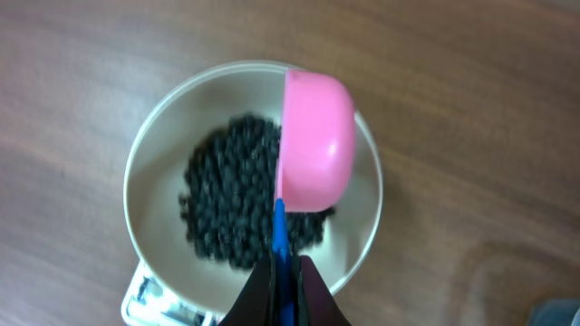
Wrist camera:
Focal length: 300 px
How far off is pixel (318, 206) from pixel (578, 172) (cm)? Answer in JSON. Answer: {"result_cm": 32.3}
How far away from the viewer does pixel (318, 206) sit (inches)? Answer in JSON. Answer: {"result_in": 5.4}
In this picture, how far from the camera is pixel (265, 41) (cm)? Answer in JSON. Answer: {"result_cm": 32.8}
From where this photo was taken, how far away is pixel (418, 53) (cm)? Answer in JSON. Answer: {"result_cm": 32.3}
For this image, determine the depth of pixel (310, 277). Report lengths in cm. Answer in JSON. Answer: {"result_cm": 7.6}
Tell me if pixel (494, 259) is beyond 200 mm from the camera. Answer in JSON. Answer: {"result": true}
